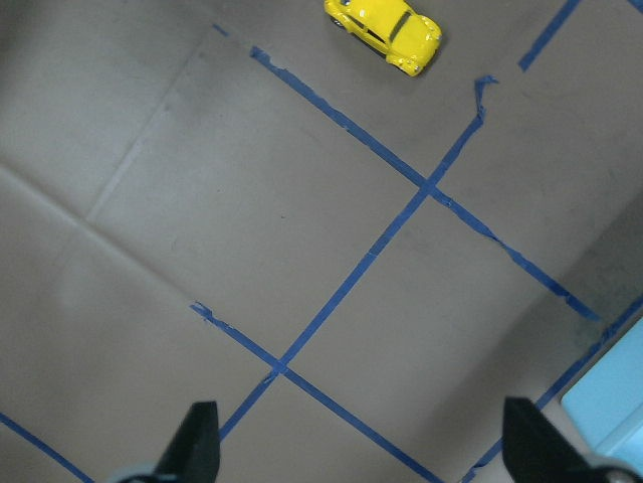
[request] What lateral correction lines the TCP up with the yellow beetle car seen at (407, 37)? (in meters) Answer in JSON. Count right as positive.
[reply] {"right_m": 0.059}
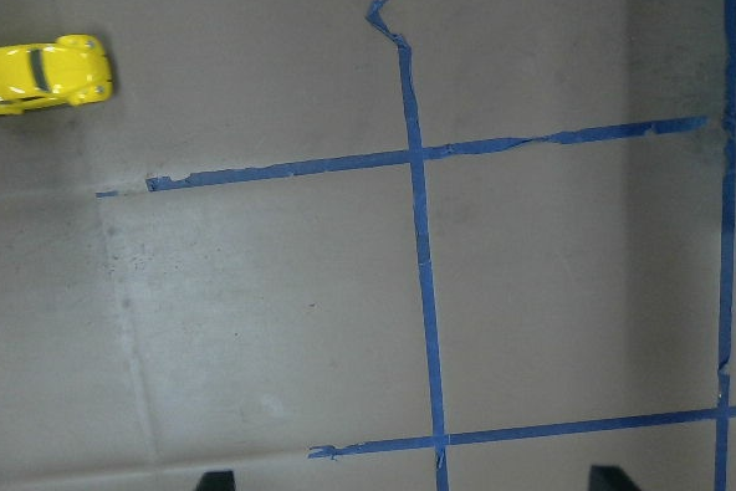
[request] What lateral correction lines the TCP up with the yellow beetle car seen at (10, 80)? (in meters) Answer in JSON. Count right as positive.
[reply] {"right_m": -0.261}
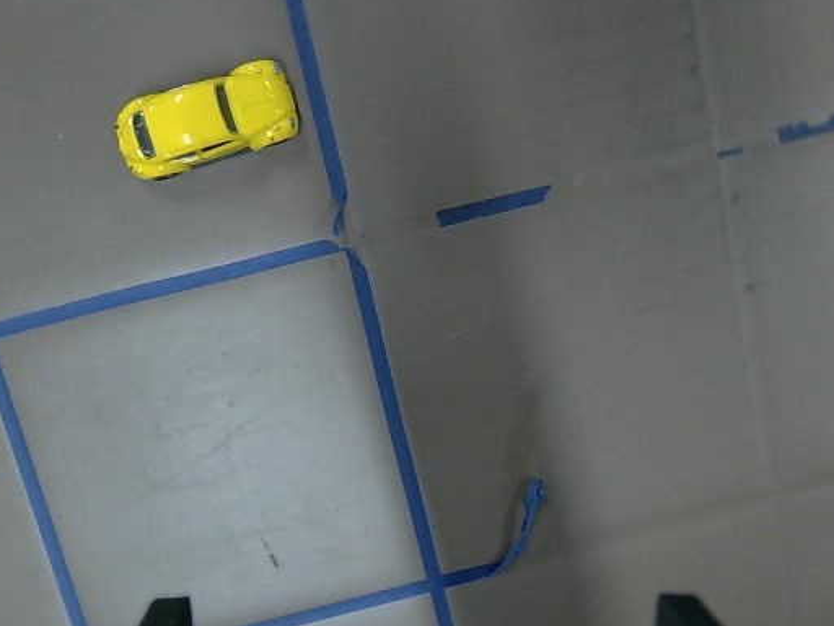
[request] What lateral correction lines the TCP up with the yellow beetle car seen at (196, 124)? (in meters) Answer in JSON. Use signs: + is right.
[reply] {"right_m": -0.110}
